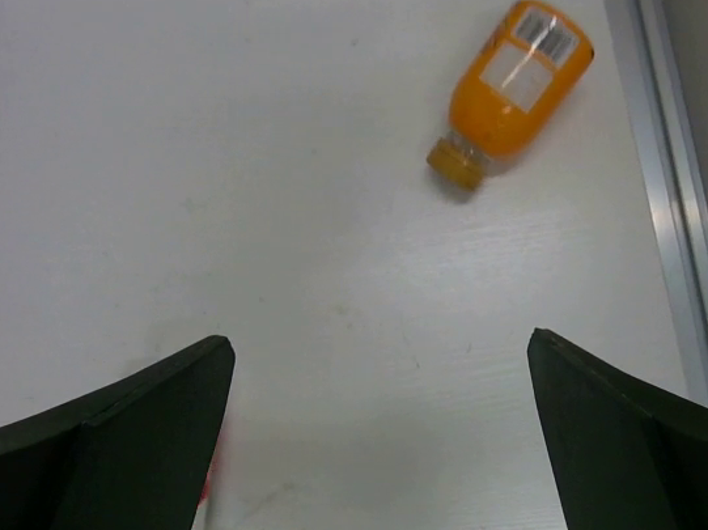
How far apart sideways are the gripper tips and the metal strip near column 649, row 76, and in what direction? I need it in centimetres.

Right by 19.5 cm

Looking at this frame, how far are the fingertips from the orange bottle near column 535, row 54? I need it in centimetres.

24.3 cm

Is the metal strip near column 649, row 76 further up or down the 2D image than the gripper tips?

Up

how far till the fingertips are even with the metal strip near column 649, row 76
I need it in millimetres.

279 mm

